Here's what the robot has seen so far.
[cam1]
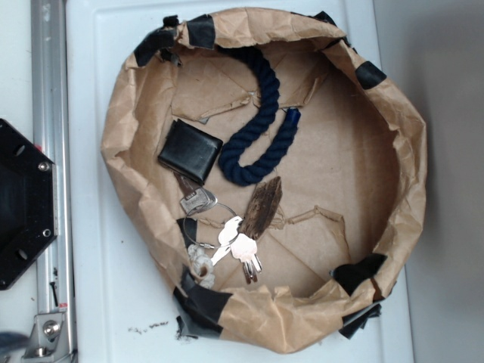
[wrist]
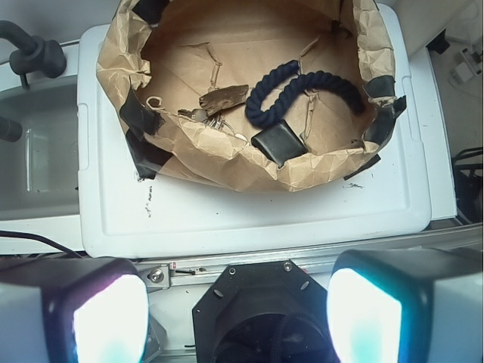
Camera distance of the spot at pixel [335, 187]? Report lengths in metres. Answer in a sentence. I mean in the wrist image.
From the lens, the spot at pixel [335, 187] is about 0.293 metres away.
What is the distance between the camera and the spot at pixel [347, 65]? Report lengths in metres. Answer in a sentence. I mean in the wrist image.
In camera coordinates, the spot at pixel [347, 65] has a depth of 0.277 metres.
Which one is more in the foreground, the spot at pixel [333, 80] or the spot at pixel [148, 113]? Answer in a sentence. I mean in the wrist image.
From the camera's viewpoint, the closer of the spot at pixel [333, 80] and the spot at pixel [148, 113] is the spot at pixel [148, 113].
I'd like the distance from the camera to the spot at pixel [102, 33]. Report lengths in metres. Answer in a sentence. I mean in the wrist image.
Looking through the camera, the spot at pixel [102, 33] is about 0.310 metres away.
